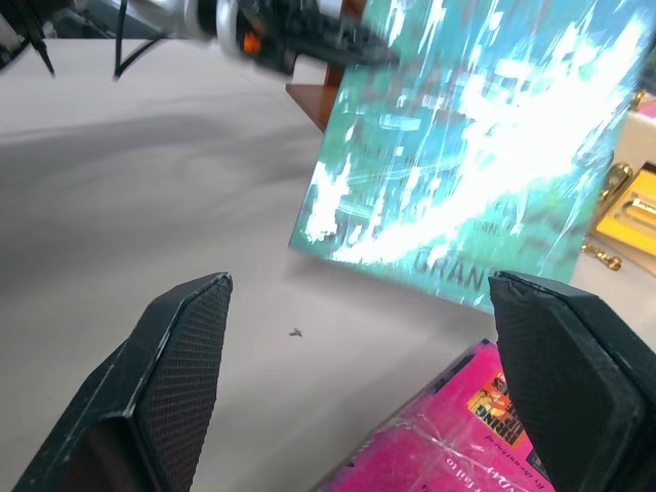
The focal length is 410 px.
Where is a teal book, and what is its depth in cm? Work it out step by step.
Pixel: (461, 175)
Opposite edges: (342, 82), (606, 168)
Size in pixels = sqrt((606 - 342)^2 + (168 - 82)^2) = 278 px
Actual size: about 16.0 cm
Distance from the camera = focal length * actual size / size in pixels = 410 * 16.0 / 278 = 23.6 cm
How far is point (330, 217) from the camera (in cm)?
24.5
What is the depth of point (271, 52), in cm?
25.9
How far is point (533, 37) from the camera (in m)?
0.230
